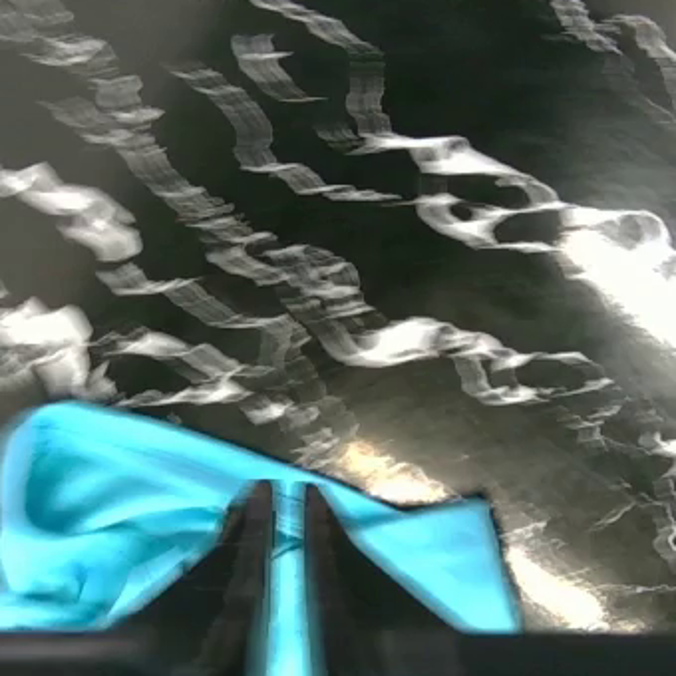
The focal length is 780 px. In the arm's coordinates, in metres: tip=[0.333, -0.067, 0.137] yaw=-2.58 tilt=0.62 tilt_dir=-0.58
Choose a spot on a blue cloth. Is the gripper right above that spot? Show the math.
Blue cloth: at (102, 500)
Going straight down, the gripper lands at: (400, 343)
Offset right in the image ≈ -0.110 m
Offset up in the image ≈ -0.063 m
Image right, in the arm's axes = (cos(yaw), sin(yaw)) = (cos(-2.58), sin(-2.58)) = (-0.846, -0.533)
Image up, in the arm's axes = (-sin(yaw), cos(yaw)) = (0.533, -0.846)
Move = offset right × image right + offset up × image up = -0.110 × (-0.846, -0.533) + (-0.063) × (0.533, -0.846) = (0.059, 0.112) m
Goal = tip + move = (0.333, -0.067) + (0.059, 0.112) = (0.392, 0.045) m
Length of the move = √(0.059² + 0.112²) = 0.127 m
Lined up (within 0.02 m)? 0.127 ≥ 0.02, so no
